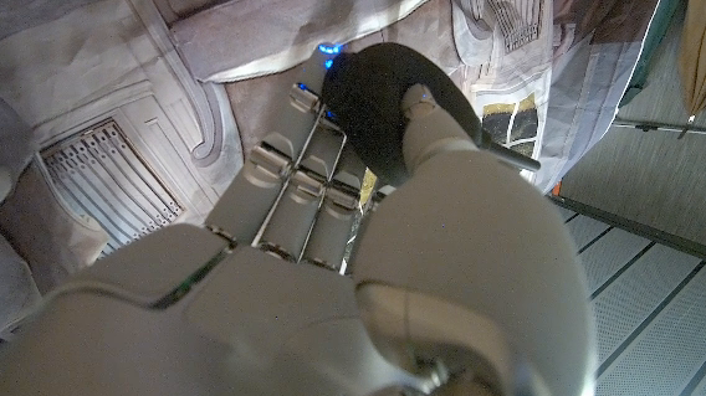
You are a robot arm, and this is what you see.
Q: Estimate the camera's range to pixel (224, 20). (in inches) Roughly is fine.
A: 15 inches.
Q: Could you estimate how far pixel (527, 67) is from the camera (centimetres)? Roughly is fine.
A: 72 centimetres.
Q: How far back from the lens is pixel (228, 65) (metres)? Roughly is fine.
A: 0.42 metres.
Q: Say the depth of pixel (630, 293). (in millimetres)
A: 1362 millimetres.
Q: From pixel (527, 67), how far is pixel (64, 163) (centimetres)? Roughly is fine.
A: 94 centimetres.
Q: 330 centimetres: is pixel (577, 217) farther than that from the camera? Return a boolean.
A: False
